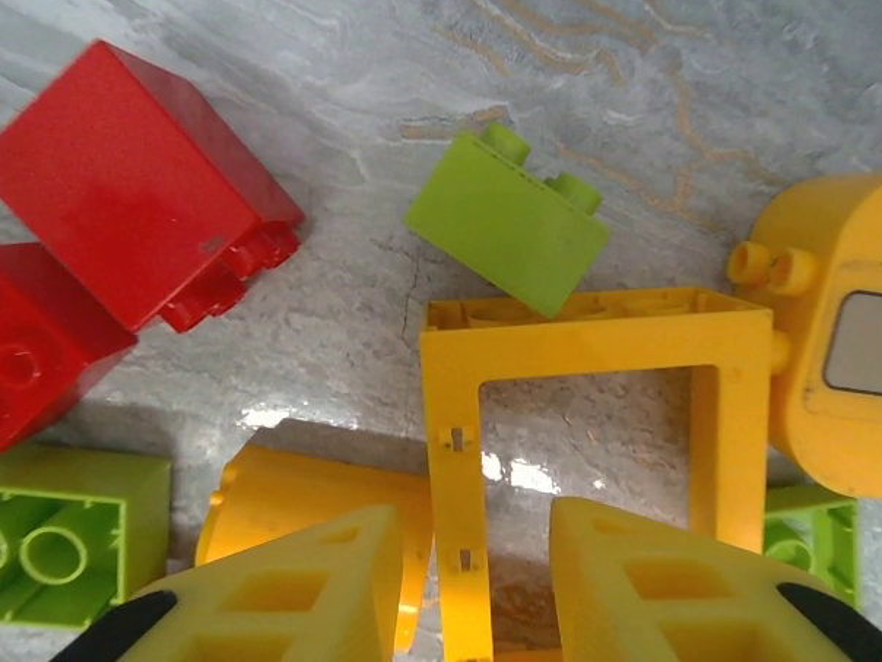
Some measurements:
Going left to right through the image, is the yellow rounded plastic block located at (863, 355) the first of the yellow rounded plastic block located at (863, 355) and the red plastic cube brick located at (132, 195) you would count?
no
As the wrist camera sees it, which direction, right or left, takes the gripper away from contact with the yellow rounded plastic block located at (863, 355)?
left
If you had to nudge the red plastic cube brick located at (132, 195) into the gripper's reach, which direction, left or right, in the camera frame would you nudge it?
right
